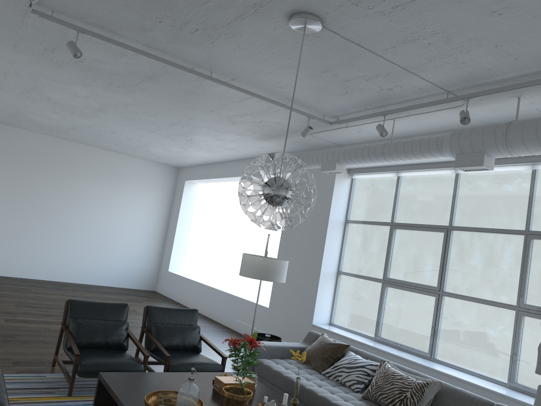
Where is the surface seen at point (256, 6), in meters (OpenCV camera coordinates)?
(-0.10, -1.40, 3.34)

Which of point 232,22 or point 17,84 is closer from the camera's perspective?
point 232,22

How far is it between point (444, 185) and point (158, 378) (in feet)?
53.2

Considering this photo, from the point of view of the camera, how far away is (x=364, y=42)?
360cm

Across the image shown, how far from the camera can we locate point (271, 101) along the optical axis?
519cm

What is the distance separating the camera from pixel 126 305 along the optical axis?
5100mm

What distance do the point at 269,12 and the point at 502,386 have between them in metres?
4.14

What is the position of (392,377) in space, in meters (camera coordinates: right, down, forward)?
(1.03, 1.47, 3.97)

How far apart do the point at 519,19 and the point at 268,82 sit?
2.47 metres

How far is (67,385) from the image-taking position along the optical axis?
4.29 meters

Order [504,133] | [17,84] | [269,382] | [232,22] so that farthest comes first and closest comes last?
[17,84] > [269,382] > [504,133] > [232,22]

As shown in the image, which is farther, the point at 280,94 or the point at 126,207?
the point at 126,207

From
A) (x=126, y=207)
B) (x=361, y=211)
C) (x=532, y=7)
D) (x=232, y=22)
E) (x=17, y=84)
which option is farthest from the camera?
(x=361, y=211)

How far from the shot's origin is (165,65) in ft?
15.9

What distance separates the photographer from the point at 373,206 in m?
16.3

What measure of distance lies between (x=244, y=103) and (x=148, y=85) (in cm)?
117

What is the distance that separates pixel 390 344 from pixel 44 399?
396 centimetres

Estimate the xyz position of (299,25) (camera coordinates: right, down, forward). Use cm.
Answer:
(21, -130, 343)

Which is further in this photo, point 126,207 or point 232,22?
point 126,207

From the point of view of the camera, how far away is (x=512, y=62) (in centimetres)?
352

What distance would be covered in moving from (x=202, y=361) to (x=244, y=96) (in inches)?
116

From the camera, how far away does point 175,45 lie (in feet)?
14.1

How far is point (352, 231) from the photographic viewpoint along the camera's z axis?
1526 centimetres
